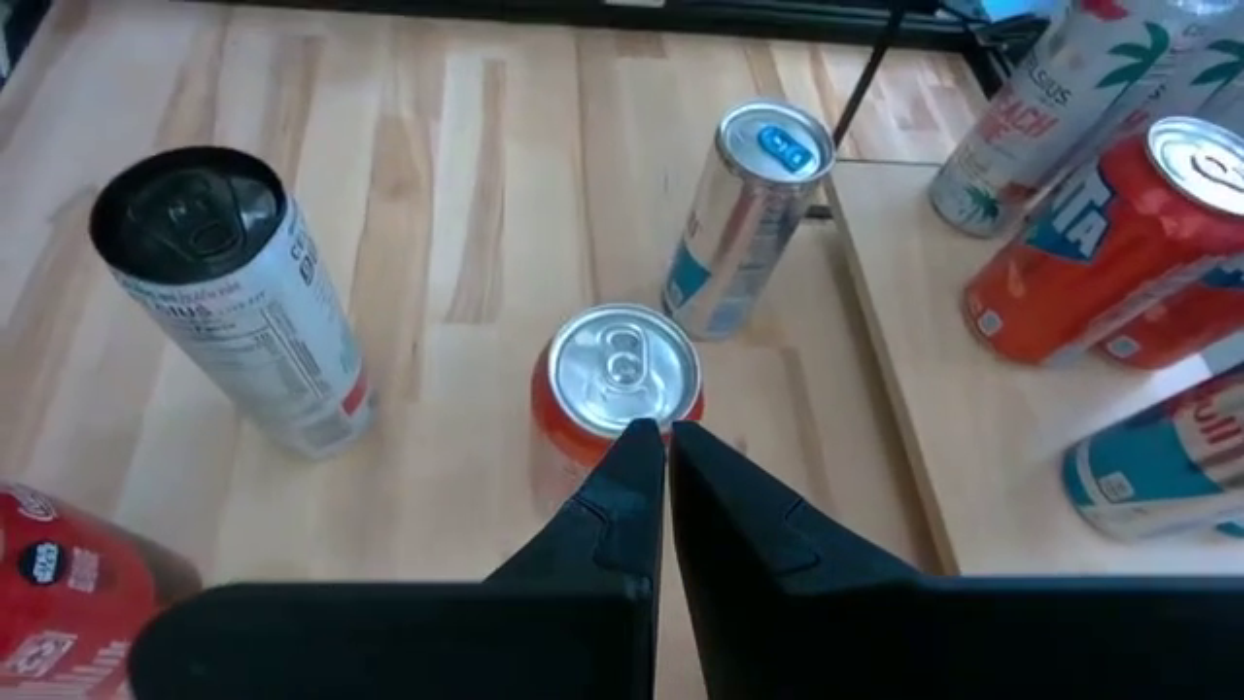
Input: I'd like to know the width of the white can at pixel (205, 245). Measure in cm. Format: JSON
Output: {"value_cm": 5.8}
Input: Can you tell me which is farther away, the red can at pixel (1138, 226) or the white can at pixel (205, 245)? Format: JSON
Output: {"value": "red can"}
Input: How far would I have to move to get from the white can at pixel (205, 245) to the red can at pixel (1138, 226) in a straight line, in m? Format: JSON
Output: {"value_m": 0.344}
